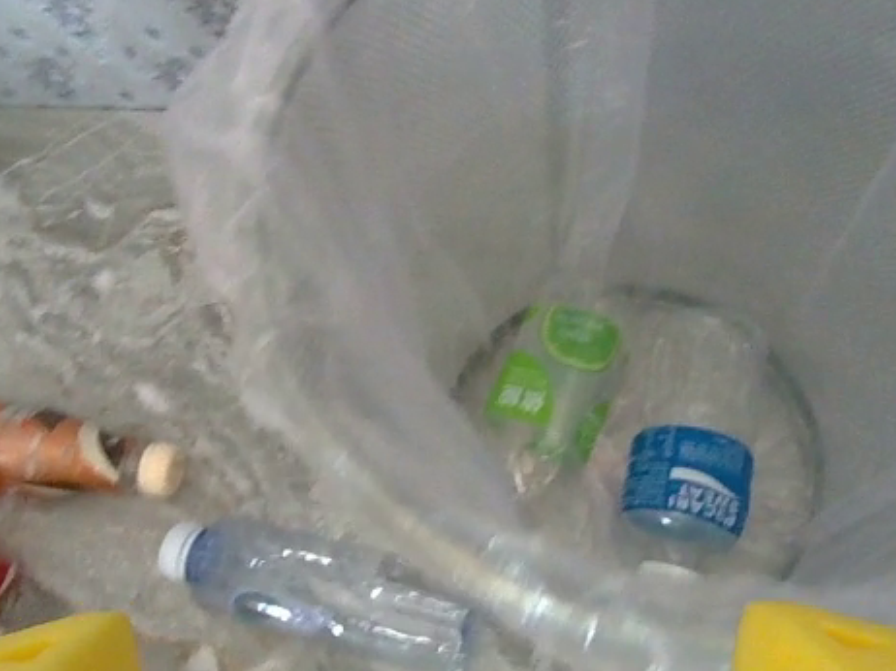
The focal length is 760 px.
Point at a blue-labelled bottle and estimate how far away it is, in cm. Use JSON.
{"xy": [687, 483], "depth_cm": 37.3}
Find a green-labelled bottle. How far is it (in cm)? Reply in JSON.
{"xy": [561, 367], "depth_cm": 41.1}
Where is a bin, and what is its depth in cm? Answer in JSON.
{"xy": [386, 125], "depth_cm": 26.6}
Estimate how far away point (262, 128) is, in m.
0.219
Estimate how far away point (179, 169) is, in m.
0.230
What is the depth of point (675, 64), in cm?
31.4
